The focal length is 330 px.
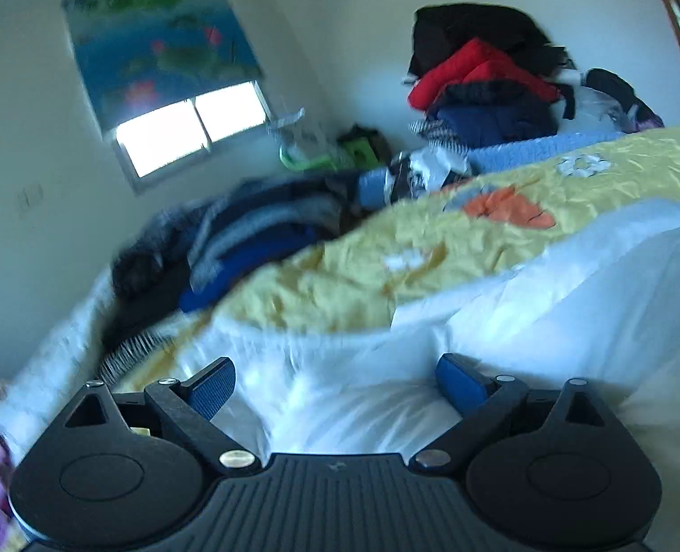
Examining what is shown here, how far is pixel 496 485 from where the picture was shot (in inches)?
1.86

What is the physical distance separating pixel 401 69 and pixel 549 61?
1.051 meters

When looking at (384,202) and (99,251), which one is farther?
(99,251)

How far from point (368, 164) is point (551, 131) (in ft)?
3.983

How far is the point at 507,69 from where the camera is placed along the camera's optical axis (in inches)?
41.15

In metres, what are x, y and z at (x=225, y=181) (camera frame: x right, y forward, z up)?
(-0.696, 1.889, 0.578)

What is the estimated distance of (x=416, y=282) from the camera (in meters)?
0.302

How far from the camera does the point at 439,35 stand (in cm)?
118.8

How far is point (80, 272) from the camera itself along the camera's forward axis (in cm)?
130.5

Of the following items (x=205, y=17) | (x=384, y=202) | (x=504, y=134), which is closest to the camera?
(x=384, y=202)

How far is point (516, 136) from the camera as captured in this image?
111.2cm

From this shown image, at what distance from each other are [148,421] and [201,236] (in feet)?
1.506

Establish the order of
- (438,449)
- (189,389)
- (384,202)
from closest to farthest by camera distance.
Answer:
1. (438,449)
2. (189,389)
3. (384,202)

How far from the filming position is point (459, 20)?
1.109m

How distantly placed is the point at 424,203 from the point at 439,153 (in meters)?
0.193

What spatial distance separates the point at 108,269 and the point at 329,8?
93.25 inches

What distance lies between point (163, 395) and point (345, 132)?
2658 millimetres

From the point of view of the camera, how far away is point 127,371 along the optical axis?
500 mm

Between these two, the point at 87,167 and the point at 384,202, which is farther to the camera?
the point at 87,167

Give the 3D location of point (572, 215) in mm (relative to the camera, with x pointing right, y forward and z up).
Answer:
(243, 284, 65)

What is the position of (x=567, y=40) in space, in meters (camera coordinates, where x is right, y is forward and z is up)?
(1.231, 1.132, 1.279)

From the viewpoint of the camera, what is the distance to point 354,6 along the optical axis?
1.770 m

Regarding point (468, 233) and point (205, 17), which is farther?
point (205, 17)
